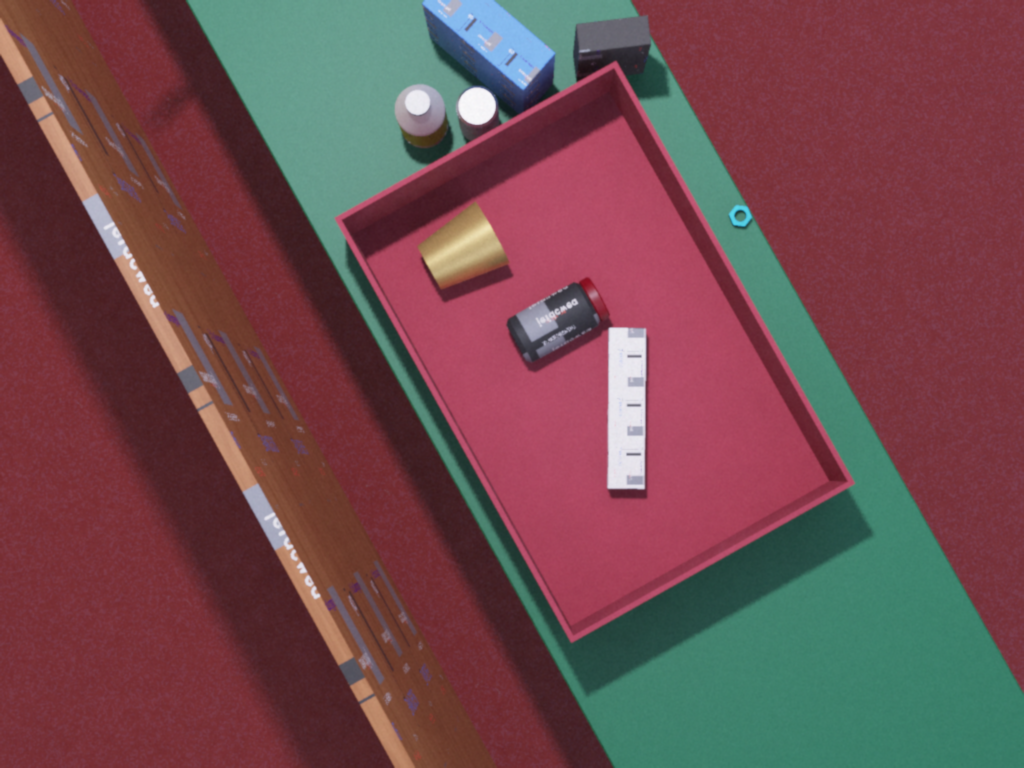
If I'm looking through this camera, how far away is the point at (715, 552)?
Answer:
2.70m
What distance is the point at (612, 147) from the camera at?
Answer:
2.84m
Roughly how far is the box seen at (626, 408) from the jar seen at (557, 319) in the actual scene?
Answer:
0.15m
